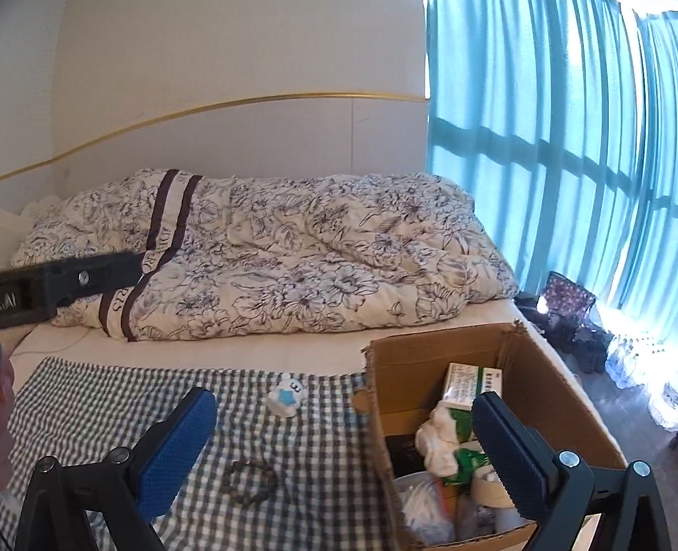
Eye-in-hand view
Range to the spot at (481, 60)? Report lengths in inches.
approx. 43.2 in
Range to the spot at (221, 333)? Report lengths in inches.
approx. 24.7 in
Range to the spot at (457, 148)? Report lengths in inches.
approx. 51.5 in
